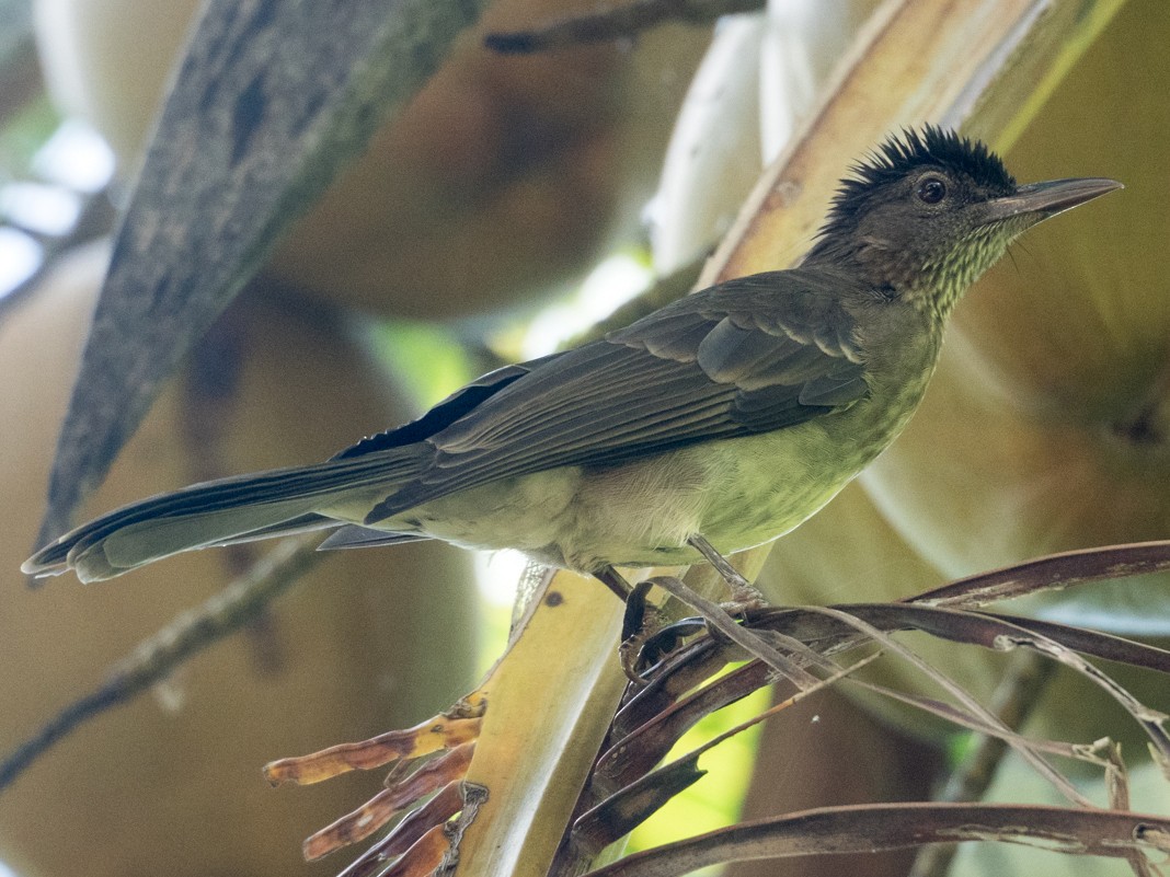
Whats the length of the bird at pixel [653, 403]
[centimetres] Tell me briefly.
That's around 23.0 centimeters.
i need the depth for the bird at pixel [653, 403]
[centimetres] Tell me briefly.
I'd say 41.3 centimeters.
